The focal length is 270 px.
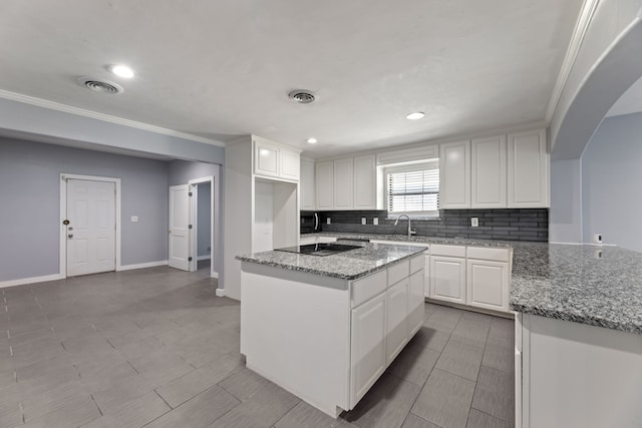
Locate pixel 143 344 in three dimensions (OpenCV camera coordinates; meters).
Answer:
(-1.67, 1.23, 2.56)

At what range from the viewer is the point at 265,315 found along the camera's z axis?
80.3 inches

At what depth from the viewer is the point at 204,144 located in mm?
3854

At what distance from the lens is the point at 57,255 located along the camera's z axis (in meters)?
4.95

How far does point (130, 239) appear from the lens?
232 inches

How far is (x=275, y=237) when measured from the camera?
15.3ft

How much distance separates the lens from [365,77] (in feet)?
7.13

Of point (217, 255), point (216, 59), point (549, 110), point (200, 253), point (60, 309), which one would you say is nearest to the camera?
point (216, 59)

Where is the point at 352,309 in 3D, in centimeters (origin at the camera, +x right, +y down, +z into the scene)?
(19, 57, 162)

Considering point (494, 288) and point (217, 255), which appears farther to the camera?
point (217, 255)

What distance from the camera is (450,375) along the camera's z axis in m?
2.09

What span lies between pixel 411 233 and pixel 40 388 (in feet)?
14.2

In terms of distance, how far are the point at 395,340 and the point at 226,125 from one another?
2.95 metres

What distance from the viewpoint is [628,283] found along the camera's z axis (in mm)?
1314

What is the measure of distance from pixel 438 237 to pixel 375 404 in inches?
115

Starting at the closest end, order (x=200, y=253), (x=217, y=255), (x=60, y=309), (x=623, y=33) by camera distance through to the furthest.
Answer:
(x=623, y=33)
(x=60, y=309)
(x=217, y=255)
(x=200, y=253)

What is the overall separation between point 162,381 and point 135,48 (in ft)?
7.68

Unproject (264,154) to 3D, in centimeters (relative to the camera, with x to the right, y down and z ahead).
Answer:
(-81, -84, 387)

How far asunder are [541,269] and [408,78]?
166cm

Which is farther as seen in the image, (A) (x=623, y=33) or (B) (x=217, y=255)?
(B) (x=217, y=255)

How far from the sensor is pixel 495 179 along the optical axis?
11.5 ft

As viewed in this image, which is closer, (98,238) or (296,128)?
(296,128)

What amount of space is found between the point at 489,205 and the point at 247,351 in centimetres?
332
